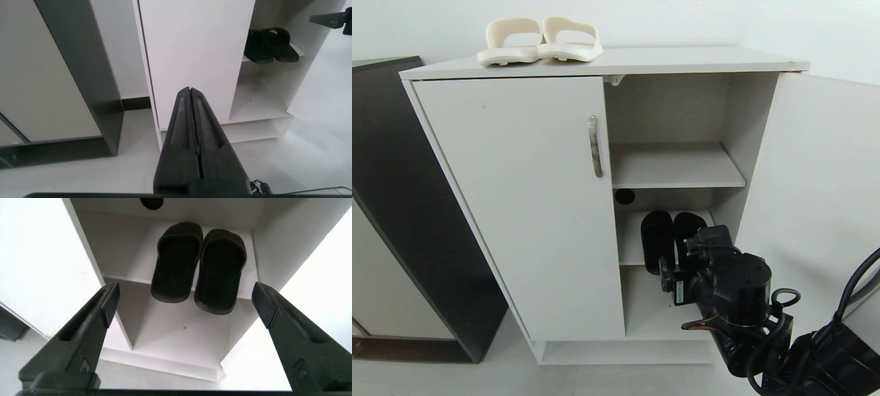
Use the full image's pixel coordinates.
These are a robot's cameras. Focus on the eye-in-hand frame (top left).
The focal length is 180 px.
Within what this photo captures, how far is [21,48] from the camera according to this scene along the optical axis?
1.262 ft

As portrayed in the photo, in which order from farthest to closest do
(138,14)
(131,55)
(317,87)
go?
(131,55) > (317,87) > (138,14)

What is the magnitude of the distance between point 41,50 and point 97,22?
267 mm

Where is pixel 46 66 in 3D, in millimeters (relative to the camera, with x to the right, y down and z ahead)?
(-307, -83, 423)

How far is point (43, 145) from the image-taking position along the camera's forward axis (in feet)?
2.310

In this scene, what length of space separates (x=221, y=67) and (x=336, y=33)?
28.8 cm

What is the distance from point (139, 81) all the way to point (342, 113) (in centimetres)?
71.9

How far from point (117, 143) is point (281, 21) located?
2.551 feet

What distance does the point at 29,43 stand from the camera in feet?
1.242

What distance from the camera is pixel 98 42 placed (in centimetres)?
62.6

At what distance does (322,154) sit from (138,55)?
2.673 ft

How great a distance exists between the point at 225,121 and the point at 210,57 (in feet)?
0.879

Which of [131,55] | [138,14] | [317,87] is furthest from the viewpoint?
[131,55]

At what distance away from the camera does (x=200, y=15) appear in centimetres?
39.2

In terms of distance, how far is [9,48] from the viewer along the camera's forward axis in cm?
38.1

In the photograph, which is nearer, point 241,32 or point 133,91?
point 241,32

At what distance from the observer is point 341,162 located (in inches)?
26.12

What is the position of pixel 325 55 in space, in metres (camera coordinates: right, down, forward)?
(0.405, -0.122, 0.479)

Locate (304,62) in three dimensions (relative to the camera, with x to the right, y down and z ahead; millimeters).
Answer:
(396, -121, 545)

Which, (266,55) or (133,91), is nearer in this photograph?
(266,55)

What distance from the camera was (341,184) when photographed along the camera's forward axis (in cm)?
61.2

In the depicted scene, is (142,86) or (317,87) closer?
(317,87)

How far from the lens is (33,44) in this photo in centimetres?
38.3
